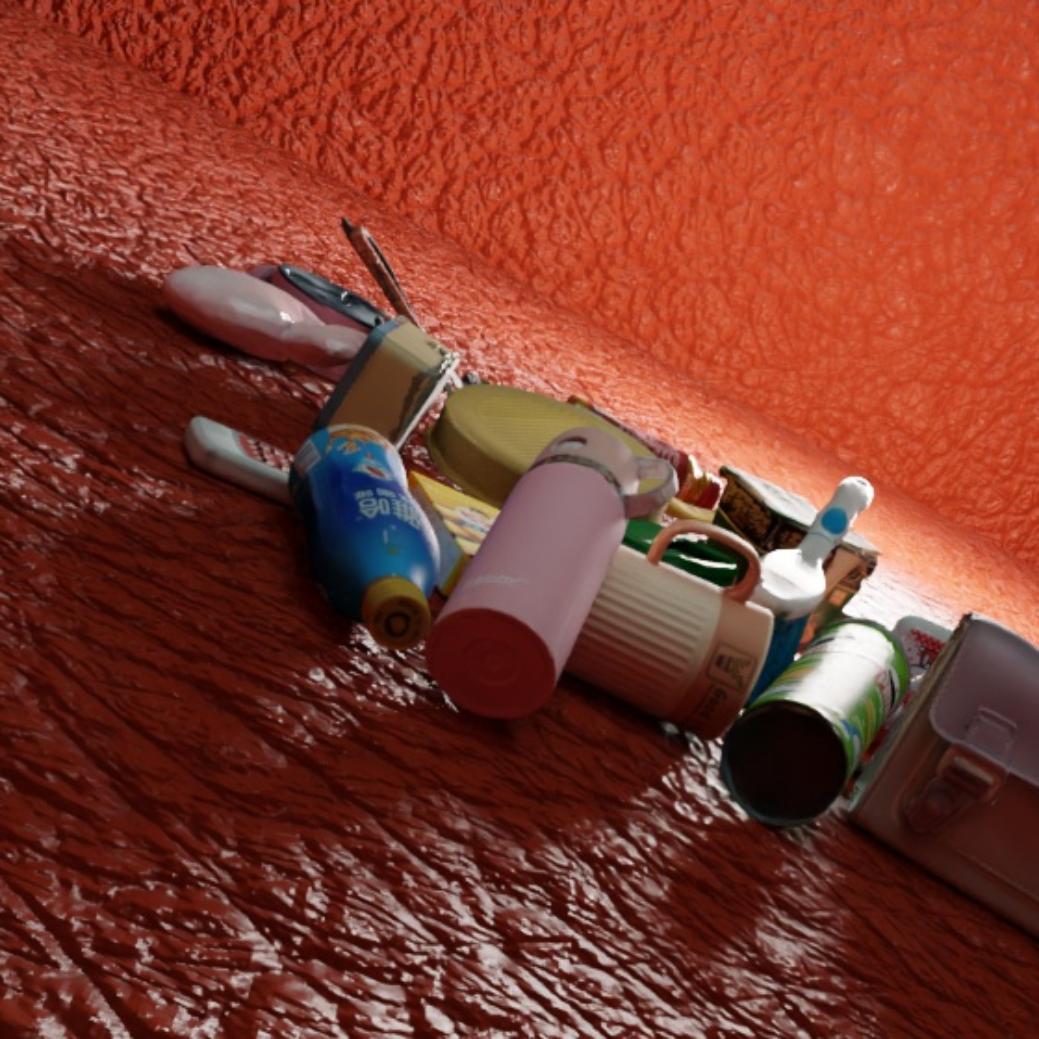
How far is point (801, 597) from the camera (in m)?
1.14
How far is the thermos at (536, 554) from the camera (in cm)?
87.7
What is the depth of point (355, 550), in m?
0.84
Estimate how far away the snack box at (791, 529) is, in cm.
133.5
